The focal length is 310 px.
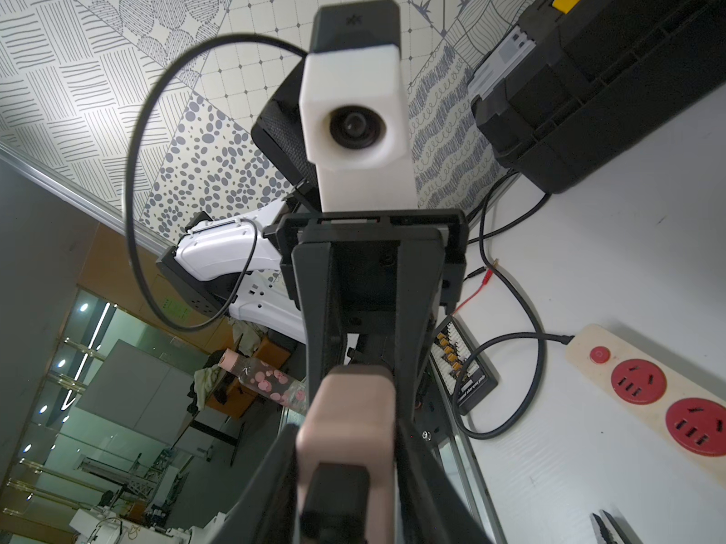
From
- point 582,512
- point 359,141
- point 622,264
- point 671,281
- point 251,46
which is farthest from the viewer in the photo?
point 251,46

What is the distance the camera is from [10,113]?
58.0 cm

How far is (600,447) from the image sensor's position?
0.300 m

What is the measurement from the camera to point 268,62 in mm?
571

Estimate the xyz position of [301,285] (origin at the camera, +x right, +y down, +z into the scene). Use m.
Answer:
(-0.029, 0.006, 0.142)

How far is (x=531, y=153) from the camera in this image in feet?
1.456

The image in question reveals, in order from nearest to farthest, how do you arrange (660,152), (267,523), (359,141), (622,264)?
(267,523) → (359,141) → (622,264) → (660,152)

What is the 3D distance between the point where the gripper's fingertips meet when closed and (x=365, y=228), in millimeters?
90

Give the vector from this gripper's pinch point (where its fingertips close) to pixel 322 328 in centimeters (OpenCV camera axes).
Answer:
(-1.3, -2.6, 3.9)

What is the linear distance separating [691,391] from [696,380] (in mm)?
36

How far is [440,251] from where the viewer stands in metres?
0.147

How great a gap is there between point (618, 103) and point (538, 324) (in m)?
0.274

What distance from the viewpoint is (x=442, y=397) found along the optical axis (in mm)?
482

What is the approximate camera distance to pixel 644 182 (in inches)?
15.58

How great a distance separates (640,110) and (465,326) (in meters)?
0.347

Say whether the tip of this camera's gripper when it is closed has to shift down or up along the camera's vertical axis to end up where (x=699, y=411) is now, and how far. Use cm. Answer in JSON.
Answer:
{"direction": "down", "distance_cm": 4.7}

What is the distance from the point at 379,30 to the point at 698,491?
0.360 meters

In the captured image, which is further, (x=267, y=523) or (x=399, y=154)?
(x=399, y=154)

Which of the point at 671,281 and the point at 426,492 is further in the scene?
the point at 671,281

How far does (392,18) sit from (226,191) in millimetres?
671

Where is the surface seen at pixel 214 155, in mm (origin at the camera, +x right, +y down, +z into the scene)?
(-327, -239, 645)

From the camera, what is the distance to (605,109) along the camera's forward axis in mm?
399

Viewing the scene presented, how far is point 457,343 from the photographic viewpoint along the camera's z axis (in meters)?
0.499

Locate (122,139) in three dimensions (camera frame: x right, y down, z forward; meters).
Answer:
(-0.518, -0.266, 0.619)

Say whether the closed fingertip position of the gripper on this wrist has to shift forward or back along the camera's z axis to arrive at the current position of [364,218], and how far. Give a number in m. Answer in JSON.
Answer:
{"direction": "forward", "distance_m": 0.063}

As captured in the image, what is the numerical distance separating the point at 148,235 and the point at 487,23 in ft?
2.778

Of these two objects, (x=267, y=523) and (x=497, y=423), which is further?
(x=497, y=423)
